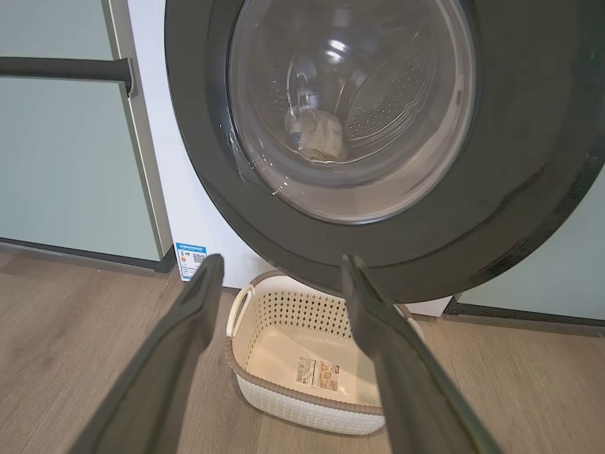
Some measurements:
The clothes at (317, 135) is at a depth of 0.498 m.
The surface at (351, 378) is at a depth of 0.599 m.
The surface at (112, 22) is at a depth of 0.400 m.
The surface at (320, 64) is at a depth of 0.439 m.
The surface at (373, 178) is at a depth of 0.521 m.
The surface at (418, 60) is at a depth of 0.408 m.
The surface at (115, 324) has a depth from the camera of 0.673 m.
